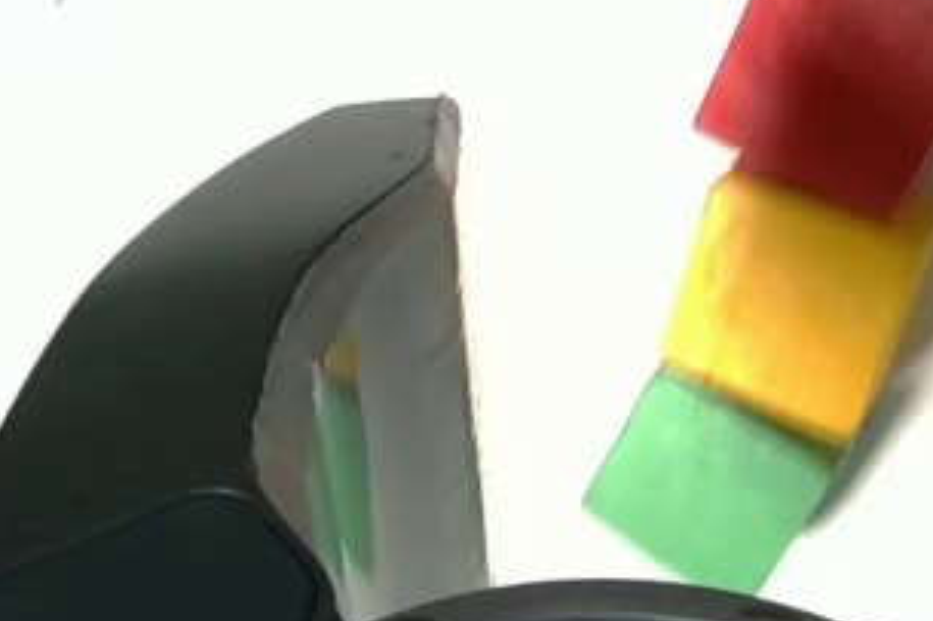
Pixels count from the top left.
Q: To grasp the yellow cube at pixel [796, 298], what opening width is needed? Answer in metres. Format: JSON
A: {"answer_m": 0.040}
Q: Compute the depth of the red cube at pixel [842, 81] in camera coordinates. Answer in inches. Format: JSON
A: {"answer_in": 8.2}
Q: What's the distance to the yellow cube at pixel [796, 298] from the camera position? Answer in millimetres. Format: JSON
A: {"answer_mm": 222}
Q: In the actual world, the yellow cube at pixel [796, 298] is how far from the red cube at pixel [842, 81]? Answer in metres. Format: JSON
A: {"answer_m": 0.041}
